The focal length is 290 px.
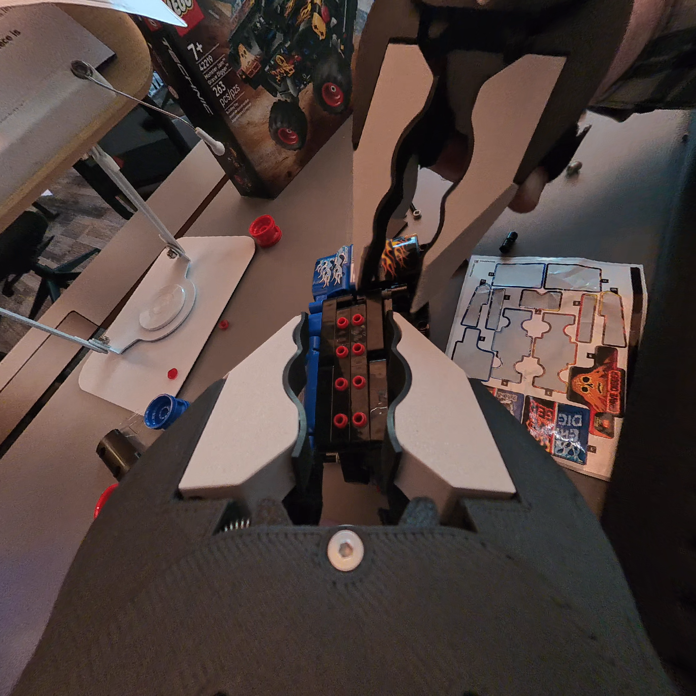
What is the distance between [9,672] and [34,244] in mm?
2219

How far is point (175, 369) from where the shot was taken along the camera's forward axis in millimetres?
288

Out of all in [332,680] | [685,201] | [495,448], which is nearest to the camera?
[332,680]

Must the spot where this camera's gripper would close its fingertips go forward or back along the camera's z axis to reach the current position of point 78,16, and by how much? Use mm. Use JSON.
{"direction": "forward", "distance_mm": 61}

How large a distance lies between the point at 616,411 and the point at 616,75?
166mm

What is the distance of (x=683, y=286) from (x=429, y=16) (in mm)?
192

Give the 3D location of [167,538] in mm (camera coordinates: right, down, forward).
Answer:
(-34, 35, 54)

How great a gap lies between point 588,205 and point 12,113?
398mm

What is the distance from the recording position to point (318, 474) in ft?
0.41

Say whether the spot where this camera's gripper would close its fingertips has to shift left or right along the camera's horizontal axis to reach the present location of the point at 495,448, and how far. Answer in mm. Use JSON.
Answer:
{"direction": "right", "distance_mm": 36}

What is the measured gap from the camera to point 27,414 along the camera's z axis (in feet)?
1.15

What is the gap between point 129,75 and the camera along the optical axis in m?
0.23

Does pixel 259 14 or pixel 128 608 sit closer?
pixel 128 608

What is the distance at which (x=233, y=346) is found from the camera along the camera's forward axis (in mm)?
286

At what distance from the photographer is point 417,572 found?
47 mm

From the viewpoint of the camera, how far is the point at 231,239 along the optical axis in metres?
0.36

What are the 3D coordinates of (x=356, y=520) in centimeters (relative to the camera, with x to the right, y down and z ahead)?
(0.6, 10.8, 18.2)

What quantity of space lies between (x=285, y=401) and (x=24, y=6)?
13.47 inches

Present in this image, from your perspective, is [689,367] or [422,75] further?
[689,367]

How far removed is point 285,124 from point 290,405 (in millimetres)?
388

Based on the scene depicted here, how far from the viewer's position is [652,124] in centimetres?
23.9

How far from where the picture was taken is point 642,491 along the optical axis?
0.442 ft

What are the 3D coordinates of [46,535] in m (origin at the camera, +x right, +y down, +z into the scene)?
(-0.265, 0.165, 0.257)

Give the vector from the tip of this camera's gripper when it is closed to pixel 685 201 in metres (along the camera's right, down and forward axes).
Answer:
(0.220, -0.080, 0.038)

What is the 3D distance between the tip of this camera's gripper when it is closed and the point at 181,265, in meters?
0.31

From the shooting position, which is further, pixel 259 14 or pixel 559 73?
pixel 259 14

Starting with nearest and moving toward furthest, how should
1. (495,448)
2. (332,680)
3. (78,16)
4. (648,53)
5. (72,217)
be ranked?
(332,680)
(495,448)
(648,53)
(78,16)
(72,217)
